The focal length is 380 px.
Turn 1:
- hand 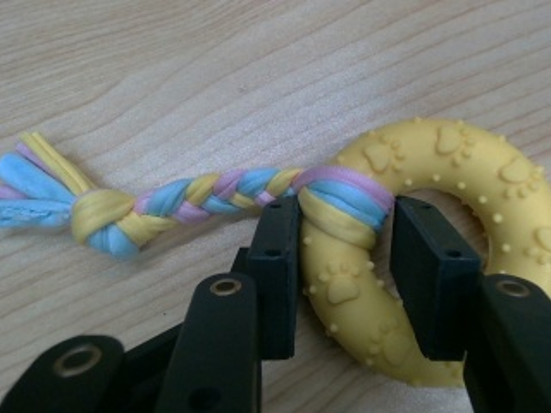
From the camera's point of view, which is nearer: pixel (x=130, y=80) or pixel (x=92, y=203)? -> Pixel (x=92, y=203)
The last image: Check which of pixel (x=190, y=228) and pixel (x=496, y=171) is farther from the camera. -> Pixel (x=190, y=228)
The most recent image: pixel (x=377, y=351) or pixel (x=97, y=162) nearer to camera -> Pixel (x=377, y=351)
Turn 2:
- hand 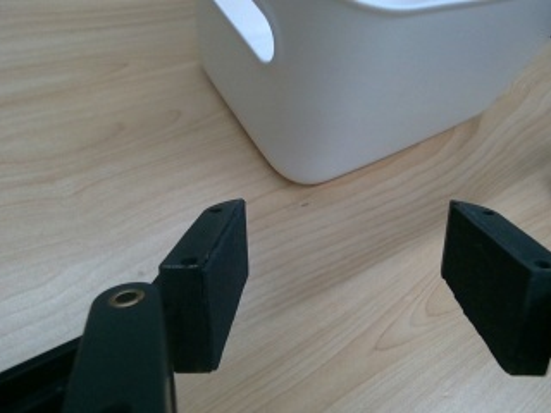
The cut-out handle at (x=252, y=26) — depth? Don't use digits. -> Twenty-three centimetres
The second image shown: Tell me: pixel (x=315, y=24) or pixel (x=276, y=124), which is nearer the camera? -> Pixel (x=315, y=24)
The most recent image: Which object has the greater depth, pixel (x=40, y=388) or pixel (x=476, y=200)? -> Pixel (x=476, y=200)
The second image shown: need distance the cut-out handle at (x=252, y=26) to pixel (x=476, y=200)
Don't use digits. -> Twenty-two centimetres
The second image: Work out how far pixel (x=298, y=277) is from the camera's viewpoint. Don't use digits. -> Twenty-four centimetres
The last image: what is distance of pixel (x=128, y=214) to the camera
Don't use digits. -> Twenty-five centimetres
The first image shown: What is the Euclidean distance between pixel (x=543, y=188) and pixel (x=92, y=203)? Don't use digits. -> Twelve centimetres
